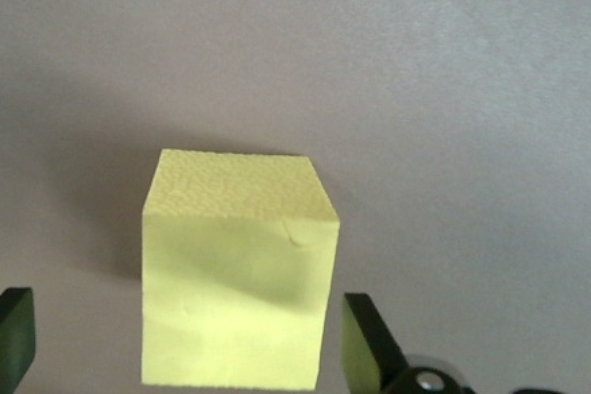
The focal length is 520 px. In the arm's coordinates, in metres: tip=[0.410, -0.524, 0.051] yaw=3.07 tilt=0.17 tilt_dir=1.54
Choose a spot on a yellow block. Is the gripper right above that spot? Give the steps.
Yellow block: at (234, 271)
Where the gripper would land: (188, 319)
Error right in the picture ≈ 0.015 m
Error up in the picture ≈ 0.018 m
Picture right, in the arm's axes = (cos(yaw), sin(yaw)) = (cos(3.07), sin(3.07)) = (-0.997, 0.072)
Picture up, in the arm's axes = (-sin(yaw), cos(yaw)) = (-0.072, -0.997)
Move = error right × picture right + error up × picture up = 0.015 × (-0.997, 0.072) + 0.018 × (-0.072, -0.997) = (-0.016, -0.017) m
Target = tip + move = (0.410, -0.524) + (-0.016, -0.017) = (0.394, -0.541) m
Distance to move = √((-0.016)² + (-0.017)²) = 0.023 m
Lined up (within 0.02 m)? 0.023 ≥ 0.02, so no
